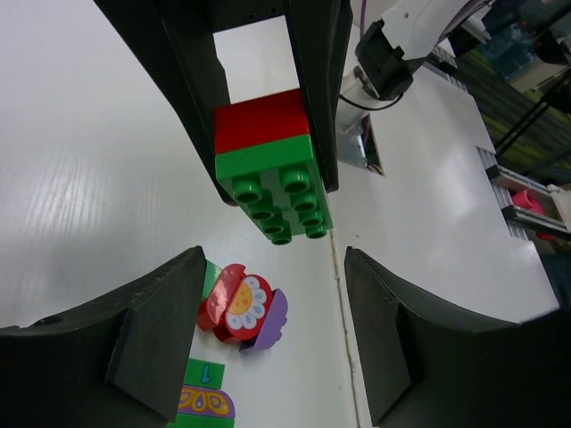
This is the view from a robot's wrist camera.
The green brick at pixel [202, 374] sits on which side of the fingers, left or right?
Left

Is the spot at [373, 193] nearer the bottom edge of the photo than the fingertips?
No

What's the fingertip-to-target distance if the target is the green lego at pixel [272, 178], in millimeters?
48 millimeters

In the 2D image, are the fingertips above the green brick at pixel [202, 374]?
Yes

